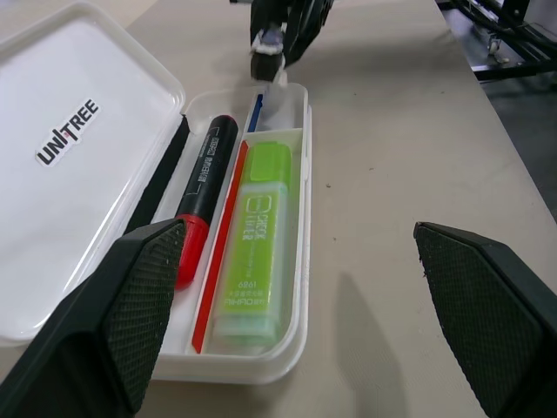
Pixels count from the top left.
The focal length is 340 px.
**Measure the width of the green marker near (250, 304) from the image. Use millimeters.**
24

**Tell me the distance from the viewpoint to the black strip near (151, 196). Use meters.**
0.185

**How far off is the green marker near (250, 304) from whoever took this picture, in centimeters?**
12.3

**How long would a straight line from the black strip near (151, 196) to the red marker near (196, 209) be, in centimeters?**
3.8

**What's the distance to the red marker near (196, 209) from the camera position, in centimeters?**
16.2

